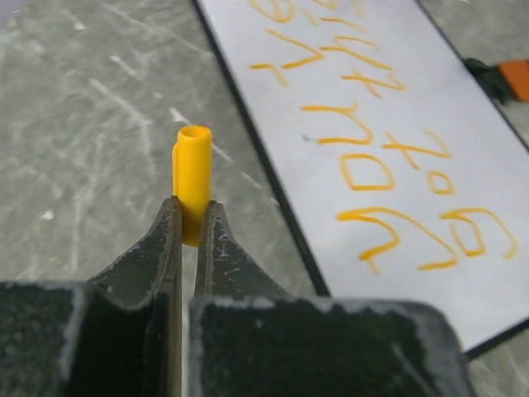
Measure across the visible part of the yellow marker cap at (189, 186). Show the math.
Physical span ≈ 1.3 cm
Edges: (172, 186), (210, 186)
Span in pixels = 210 − 172 = 38 px
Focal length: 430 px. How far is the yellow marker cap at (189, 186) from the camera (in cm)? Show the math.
Distance from the camera = focal length × physical span ÷ span in pixels = 430 × 1.3 ÷ 38 = 14.7 cm
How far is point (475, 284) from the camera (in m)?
0.273
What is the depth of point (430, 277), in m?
0.260
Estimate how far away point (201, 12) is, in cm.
31.4
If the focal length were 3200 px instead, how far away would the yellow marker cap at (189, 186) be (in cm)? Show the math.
Distance from the camera = focal length × physical span ÷ span in pixels = 3200 × 1.3 ÷ 38 = 109.5 cm
